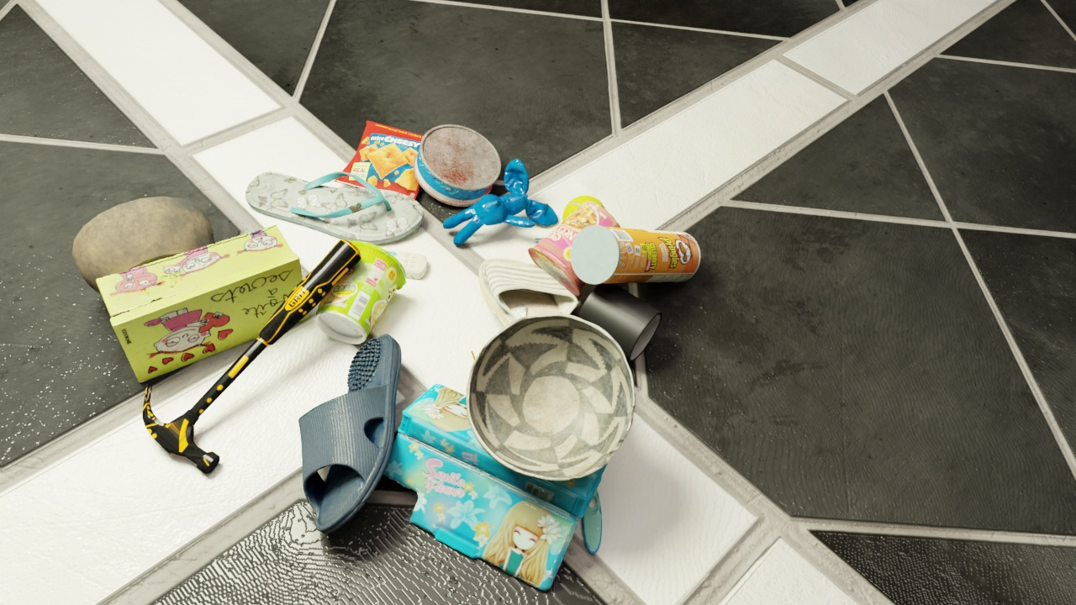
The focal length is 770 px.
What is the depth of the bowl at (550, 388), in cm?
83.4
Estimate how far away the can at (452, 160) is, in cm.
120.6
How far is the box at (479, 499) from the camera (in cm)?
85.3
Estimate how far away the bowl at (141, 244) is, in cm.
96.6
